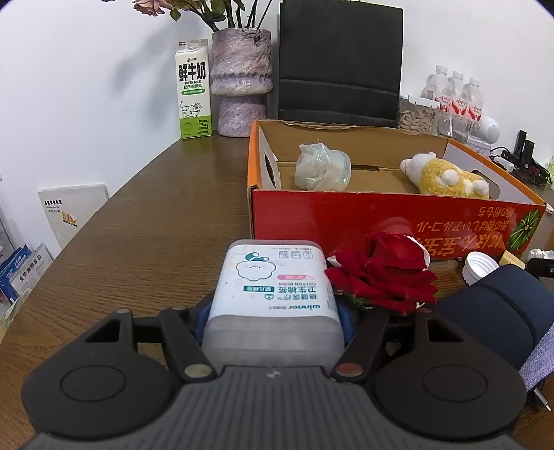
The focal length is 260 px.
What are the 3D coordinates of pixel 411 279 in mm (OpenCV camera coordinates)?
(63, 22, 106)

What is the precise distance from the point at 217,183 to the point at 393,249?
260 mm

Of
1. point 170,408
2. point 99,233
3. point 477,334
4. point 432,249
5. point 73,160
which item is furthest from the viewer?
point 73,160

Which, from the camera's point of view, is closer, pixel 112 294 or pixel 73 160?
pixel 112 294

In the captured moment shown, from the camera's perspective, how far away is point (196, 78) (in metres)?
0.46

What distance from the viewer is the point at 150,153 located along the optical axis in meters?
0.66

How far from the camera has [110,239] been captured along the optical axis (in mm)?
226

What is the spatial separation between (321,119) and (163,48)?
0.45m

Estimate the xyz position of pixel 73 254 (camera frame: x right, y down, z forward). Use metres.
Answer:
(-0.205, 0.023, 0.205)

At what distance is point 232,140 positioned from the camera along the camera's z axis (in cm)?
50.4

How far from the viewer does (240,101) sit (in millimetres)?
478

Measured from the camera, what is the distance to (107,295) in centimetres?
16.8

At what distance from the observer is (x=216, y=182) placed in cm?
32.9

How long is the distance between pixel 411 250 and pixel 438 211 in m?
0.07

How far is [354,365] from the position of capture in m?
0.06

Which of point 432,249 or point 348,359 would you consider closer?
point 348,359

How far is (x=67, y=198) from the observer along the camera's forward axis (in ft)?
2.43

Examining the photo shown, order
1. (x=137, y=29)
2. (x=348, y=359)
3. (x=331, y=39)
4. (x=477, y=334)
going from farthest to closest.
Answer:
(x=137, y=29) > (x=331, y=39) > (x=477, y=334) > (x=348, y=359)

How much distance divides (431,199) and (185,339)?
165 millimetres

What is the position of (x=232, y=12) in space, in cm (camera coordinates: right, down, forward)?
(-8.1, -41.9, 35.6)

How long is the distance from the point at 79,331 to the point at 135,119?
651mm

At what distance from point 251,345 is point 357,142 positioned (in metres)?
0.34

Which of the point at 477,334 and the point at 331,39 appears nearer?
the point at 477,334
